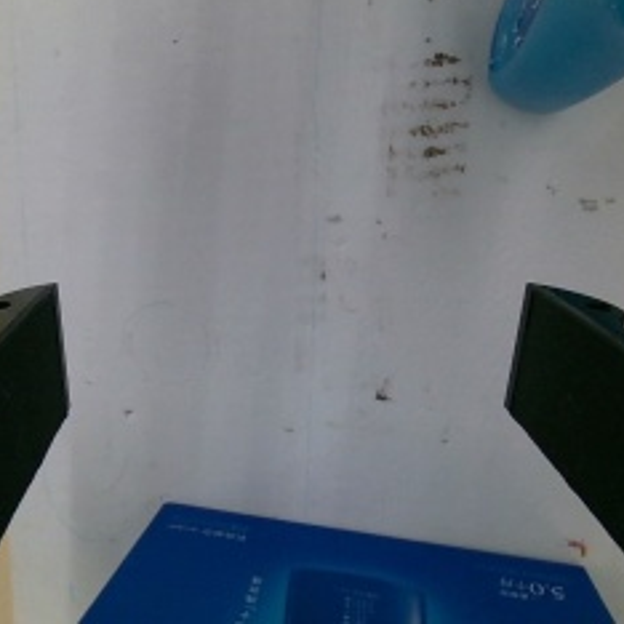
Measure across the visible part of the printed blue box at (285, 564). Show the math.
Real size ≈ 24.4 cm
Edges: (124, 564), (561, 564)
Apparent size = 561 − 124 = 437 px
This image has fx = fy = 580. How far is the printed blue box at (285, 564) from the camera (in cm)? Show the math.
Depth = focal length × real size / apparent size = 580 × 24.4 / 437 = 32.4 cm
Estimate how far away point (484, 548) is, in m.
0.331
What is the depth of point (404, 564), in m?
0.316
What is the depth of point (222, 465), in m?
0.358
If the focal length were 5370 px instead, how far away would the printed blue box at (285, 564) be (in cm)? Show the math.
Depth = focal length × real size / apparent size = 5370 × 24.4 / 437 = 299.8 cm
